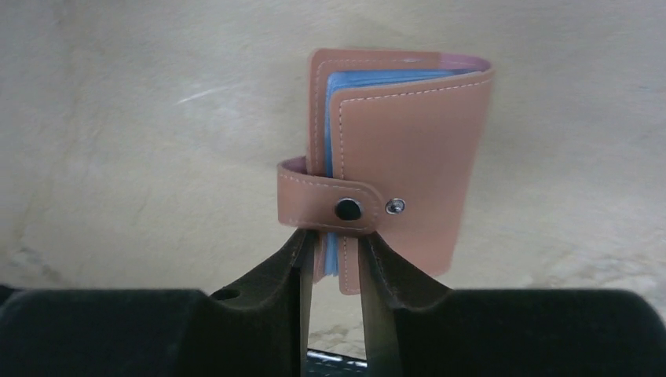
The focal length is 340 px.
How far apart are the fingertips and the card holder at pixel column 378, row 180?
The distance separating the card holder at pixel column 378, row 180 from the fingertips is 3.1 cm.
